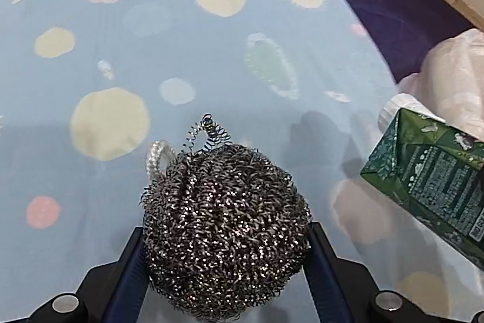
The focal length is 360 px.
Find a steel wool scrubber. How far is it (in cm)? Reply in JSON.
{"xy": [227, 227], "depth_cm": 9.6}
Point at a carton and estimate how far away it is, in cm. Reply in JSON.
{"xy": [454, 204], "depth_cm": 14.1}
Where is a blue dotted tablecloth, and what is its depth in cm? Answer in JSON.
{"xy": [18, 50], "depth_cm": 24.1}
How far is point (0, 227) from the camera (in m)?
0.171
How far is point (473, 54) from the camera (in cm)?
34.5
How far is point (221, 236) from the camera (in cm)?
9.5
